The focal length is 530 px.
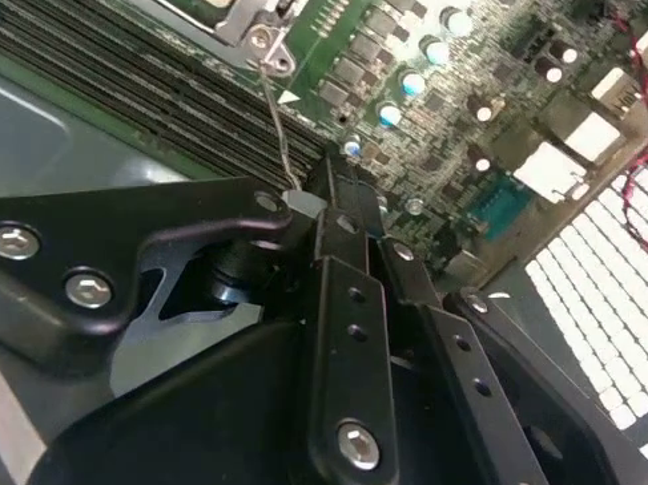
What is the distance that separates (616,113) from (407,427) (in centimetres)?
16.9

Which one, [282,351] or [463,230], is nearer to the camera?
[282,351]

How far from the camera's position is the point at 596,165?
19.5 cm

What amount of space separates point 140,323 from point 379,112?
14.1cm

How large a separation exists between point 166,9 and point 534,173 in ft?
0.48

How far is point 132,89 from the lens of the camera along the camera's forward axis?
0.20 meters

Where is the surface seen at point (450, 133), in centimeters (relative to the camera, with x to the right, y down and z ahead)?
(5.1, -4.5, 21.6)

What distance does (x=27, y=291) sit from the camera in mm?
64

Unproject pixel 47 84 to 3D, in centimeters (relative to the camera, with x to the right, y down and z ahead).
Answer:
(-10.8, -6.2, 19.8)

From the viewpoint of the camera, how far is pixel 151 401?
64 millimetres

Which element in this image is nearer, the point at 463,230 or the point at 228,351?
the point at 228,351

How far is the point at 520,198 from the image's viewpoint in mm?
222

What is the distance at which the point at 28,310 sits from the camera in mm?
63

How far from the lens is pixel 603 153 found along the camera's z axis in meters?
0.19

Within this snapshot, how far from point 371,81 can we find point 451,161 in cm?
5.0

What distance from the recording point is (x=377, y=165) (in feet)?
0.73

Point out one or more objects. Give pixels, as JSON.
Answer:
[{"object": "thin wire locking lever", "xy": [277, 118]}]

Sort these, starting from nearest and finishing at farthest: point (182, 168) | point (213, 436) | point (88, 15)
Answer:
point (213, 436) → point (88, 15) → point (182, 168)
